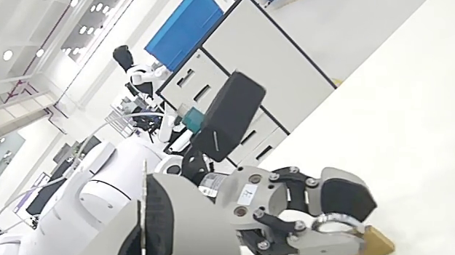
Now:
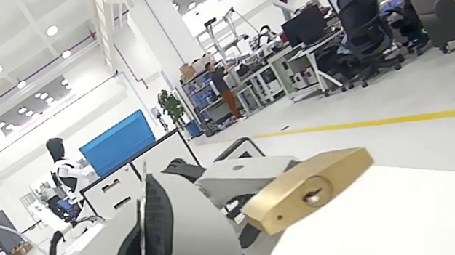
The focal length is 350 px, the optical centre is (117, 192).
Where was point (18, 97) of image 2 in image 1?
[75, 17]
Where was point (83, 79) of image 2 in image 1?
out of view
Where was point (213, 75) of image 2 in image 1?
out of view
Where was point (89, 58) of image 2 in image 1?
out of view
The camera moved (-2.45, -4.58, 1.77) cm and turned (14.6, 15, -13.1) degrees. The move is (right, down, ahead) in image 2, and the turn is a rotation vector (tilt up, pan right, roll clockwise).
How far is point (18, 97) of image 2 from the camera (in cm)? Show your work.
In image 1: (75, 17)
Lens distortion: small
Without the rotation = (75, 17) rotated by (-14.6, -15, 13.1) degrees = (16, 97)
Disparity in x = 16 - 18 = -2 px, too small to triangulate
Depth ≈ 660.8 cm
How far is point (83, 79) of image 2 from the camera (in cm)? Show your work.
In image 1: out of view, so can't triangulate
Depth ≈ 666.5 cm
